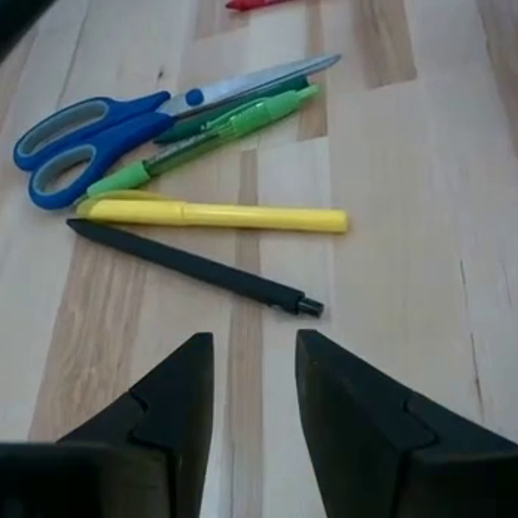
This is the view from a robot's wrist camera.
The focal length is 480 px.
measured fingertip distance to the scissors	21.5 cm
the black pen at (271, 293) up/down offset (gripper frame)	2.1 cm down
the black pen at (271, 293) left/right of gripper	right
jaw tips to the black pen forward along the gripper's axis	8.6 cm
